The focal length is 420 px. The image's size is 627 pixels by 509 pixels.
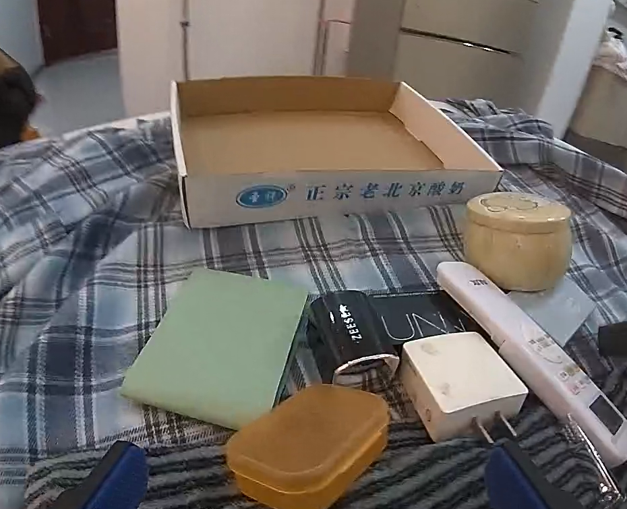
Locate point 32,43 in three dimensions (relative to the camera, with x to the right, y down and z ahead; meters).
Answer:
(-2.622, -2.164, 2.915)

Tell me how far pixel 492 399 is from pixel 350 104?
1.149ft

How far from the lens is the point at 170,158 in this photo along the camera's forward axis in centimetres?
33.3

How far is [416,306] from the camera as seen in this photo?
0.211m

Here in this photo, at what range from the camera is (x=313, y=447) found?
124 mm

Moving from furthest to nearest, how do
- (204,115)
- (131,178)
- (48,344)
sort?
(204,115) → (131,178) → (48,344)

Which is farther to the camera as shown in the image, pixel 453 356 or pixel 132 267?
pixel 132 267

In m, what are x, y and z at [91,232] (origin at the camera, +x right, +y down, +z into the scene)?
(-0.139, -0.019, 0.235)

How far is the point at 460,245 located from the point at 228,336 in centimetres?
17.9

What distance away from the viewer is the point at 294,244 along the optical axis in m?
0.265

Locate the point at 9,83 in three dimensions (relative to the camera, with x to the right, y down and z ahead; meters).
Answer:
(-0.954, -0.599, 0.984)

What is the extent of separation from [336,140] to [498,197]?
0.563 feet

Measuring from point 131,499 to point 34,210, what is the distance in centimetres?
24.2

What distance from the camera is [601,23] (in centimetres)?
129.8

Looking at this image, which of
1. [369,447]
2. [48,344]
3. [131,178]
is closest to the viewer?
[369,447]

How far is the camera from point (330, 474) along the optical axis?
0.115 meters

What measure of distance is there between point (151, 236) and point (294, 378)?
0.128 m

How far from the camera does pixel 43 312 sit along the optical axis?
0.631ft

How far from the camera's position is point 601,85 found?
4.967ft

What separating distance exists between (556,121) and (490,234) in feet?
6.125

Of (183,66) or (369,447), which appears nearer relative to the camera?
(369,447)

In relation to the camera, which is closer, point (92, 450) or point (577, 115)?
point (92, 450)

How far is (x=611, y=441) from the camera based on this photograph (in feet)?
0.442
